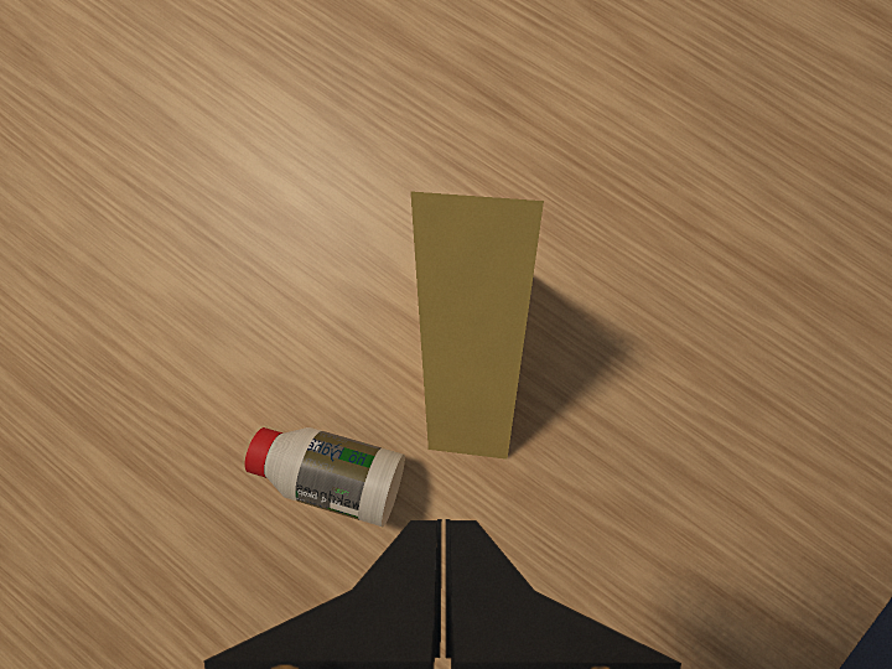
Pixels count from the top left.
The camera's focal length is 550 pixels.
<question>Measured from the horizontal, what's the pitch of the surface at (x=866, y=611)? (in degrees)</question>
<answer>0</answer>
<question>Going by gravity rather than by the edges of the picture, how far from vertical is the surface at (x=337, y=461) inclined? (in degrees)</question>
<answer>57</answer>
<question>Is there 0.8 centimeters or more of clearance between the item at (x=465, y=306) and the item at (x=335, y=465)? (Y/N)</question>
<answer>Y</answer>
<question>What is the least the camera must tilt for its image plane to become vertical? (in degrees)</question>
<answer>83</answer>
